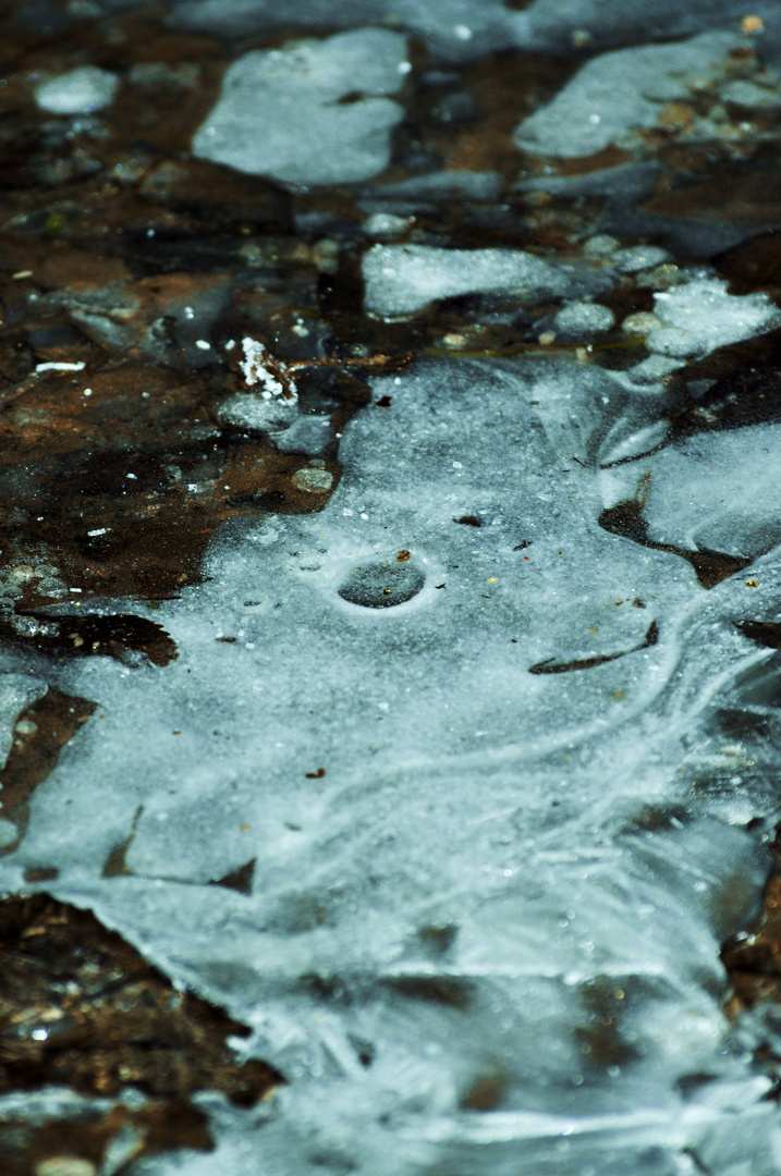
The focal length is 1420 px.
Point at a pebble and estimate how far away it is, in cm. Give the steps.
Pixel: (77, 90)
Edges: (35, 99), (118, 84)
Size in pixels = sqrt((118 - 35)^2 + (99 - 84)^2) = 84 px
Real size: about 5.9 cm
Depth = focal length * real size / size in pixels = 1420 * 5.9 / 84 = 99.7 cm
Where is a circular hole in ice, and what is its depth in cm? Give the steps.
Pixel: (382, 584)
Edges: (339, 590), (425, 576)
Size in pixels = sqrt((425 - 339)^2 + (590 - 576)^2) = 87 px
Real size: about 4.1 cm
Depth = focal length * real size / size in pixels = 1420 * 4.1 / 87 = 66.9 cm
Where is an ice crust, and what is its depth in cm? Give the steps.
Pixel: (466, 276)
Edges: (365, 278), (609, 278)
Size in pixels = 609 - 365 = 244 px
Real size: about 14.1 cm
Depth = focal length * real size / size in pixels = 1420 * 14.1 / 244 = 82.1 cm
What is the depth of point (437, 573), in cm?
67.2
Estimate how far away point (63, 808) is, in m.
0.607
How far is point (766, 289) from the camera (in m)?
0.795
